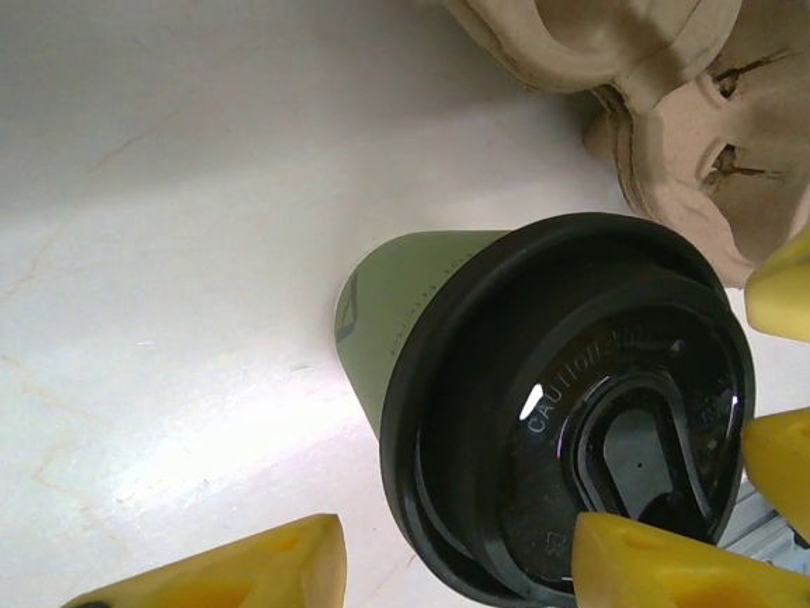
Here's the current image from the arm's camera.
After rotating the photo 90 degrees counterclockwise, is the cup carrier at x=702, y=98 higher or lower than the glossy black lid at x=465, y=423?
higher
Which of the glossy black lid at x=465, y=423 or the cup carrier at x=702, y=98 sits with a smaller gap to the image's upper border?
the cup carrier
In a depth map from this camera where larger values mean farther, would the takeout coffee at x=541, y=400 have a larger value than the cup carrier at x=702, y=98?
no
From the camera's view, does the cup carrier at x=702, y=98 add to the count of things on the gripper's right side?
yes
If you stood in front of the camera looking at it, would the takeout coffee at x=541, y=400 be on your left?
yes
If a robot cleared objects in order of distance from the camera, nearest first, would the glossy black lid at x=465, y=423 be cleared before the cup carrier at x=702, y=98?
yes
